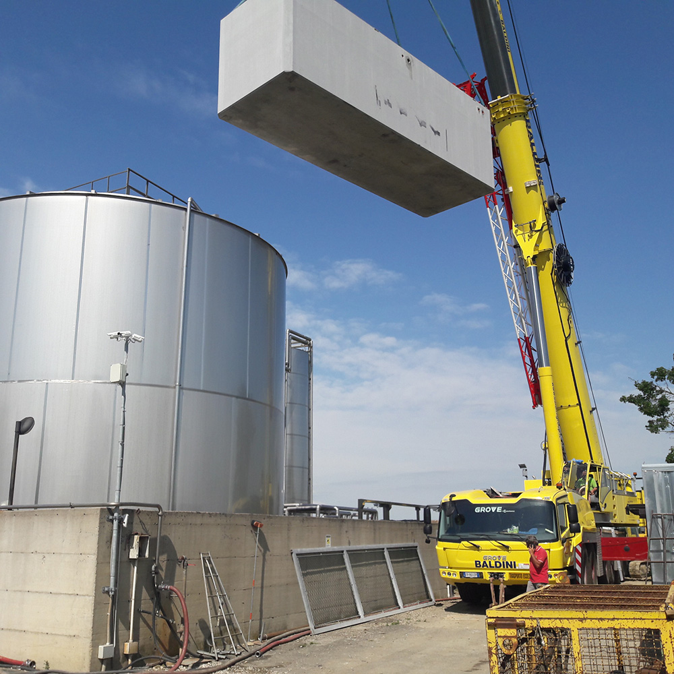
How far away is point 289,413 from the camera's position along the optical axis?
29.3 metres

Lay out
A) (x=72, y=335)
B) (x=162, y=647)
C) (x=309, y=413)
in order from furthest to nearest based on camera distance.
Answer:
(x=309, y=413), (x=72, y=335), (x=162, y=647)

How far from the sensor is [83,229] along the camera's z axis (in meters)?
13.8

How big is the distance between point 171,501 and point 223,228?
6.03 m

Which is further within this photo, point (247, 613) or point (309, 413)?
point (309, 413)

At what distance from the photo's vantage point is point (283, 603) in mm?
13531

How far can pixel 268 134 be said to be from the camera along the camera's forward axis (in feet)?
26.4

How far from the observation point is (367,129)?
26.6 feet

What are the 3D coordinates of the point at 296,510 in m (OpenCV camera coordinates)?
(-1.32, 5.71, 22.12)

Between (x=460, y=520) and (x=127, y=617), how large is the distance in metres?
7.90

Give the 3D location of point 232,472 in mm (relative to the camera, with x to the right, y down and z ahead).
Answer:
(-2228, 2887, 14289)

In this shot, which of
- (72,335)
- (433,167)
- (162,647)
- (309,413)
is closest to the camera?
(433,167)

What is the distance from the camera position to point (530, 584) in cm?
1196

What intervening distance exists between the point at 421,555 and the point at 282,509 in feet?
15.4

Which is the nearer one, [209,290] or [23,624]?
[23,624]

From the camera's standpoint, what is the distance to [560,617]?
6180 mm

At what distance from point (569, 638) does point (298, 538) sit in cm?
863

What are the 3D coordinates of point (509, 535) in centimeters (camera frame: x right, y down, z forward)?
(374, 430, 1456)

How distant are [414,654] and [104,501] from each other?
6293 millimetres

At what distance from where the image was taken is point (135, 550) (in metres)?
10.5

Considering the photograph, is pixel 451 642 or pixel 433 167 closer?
pixel 433 167

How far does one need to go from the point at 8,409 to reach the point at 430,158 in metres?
9.59

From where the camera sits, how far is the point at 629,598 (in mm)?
6926
